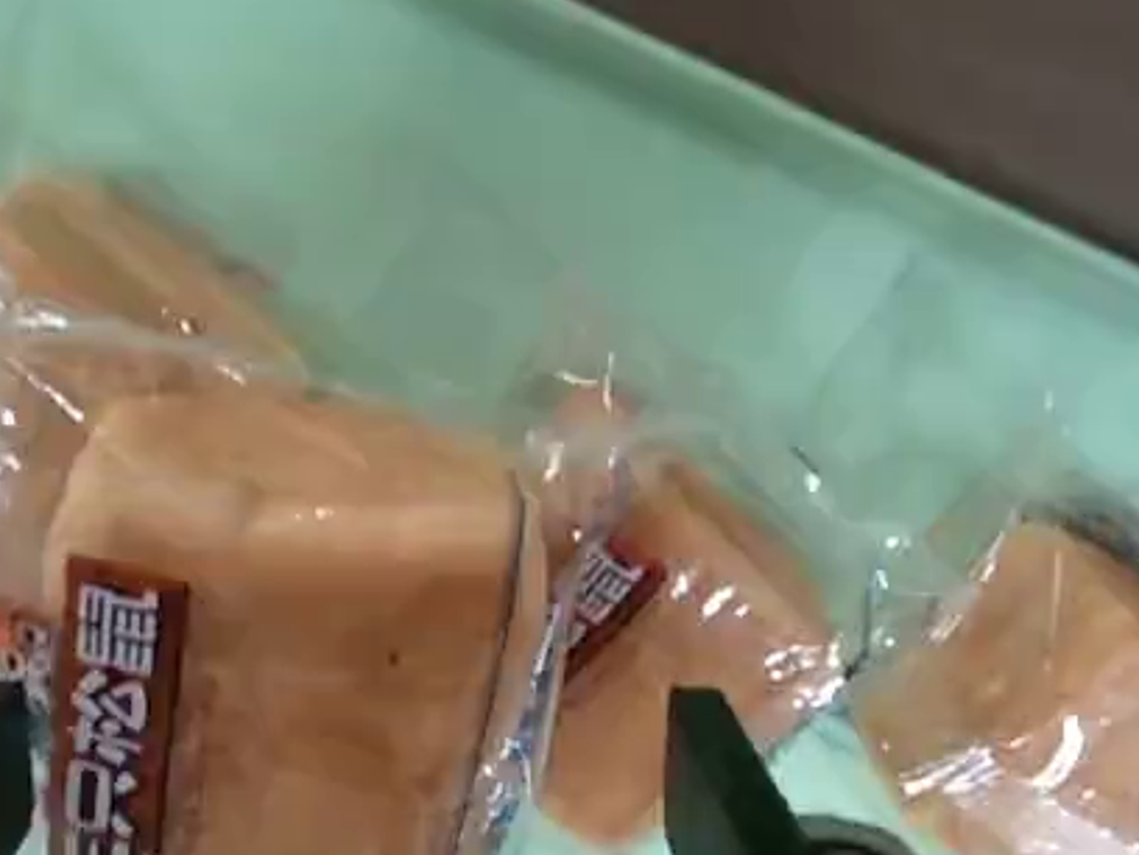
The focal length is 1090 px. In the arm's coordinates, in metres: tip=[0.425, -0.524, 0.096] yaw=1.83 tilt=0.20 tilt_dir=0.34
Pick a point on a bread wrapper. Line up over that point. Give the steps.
Bread wrapper: at (1092, 725)
Where the gripper would land: (355, 702)
Gap right in the image ≈ 0.146 m
Gap up in the image ≈ -0.045 m
Image right, in the arm's axes = (cos(yaw), sin(yaw)) = (cos(1.83), sin(1.83)) = (-0.256, 0.967)
Image up, in the arm's axes = (-sin(yaw), cos(yaw)) = (-0.967, -0.256)
Move = gap right × image right + gap up × image up = 0.146 × (-0.256, 0.967) + (-0.045) × (-0.967, -0.256) = (0.006, 0.153) m
Goal = tip + move = (0.425, -0.524) + (0.006, 0.153) = (0.431, -0.371) m
Distance to move = √(0.006² + 0.153²) = 0.153 m
Already lined up (within 0.02 m)? 0.153 ≥ 0.02, so no
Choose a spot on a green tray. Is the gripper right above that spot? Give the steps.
Green tray: at (280, 26)
Where the gripper would land: (355, 702)
Gap right in the image ≈ -0.017 m
Gap up in the image ≈ 0.090 m
Image right, in the arm's axes = (cos(yaw), sin(yaw)) = (cos(1.83), sin(1.83)) = (-0.256, 0.967)
Image up, in the arm's axes = (-sin(yaw), cos(yaw)) = (-0.967, -0.256)
Move = gap right × image right + gap up × image up = -0.017 × (-0.256, 0.967) + 0.090 × (-0.967, -0.256) = (-0.083, -0.039) m
Goal = tip + move = (0.425, -0.524) + (-0.083, -0.039) = (0.342, -0.563) m
Distance to move = √((-0.083)² + (-0.039)²) = 0.092 m
Lined up (within 0.02 m)? 0.092 ≥ 0.02, so no
